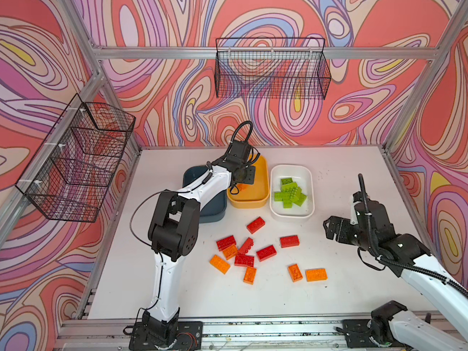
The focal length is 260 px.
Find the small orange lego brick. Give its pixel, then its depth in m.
(228, 252), 0.899 m
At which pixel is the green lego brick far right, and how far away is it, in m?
(300, 198), 1.018 m
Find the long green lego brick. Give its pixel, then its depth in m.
(278, 196), 1.047 m
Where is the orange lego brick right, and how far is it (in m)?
(311, 275), 0.847 m
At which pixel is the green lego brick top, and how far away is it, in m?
(292, 187), 1.063 m
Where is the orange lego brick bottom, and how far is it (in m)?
(250, 275), 0.859 m
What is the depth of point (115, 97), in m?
1.052
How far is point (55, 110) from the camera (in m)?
0.755
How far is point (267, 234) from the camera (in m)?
0.969
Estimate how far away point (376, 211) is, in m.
0.594
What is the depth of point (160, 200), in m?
0.573
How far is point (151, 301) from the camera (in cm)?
63.5
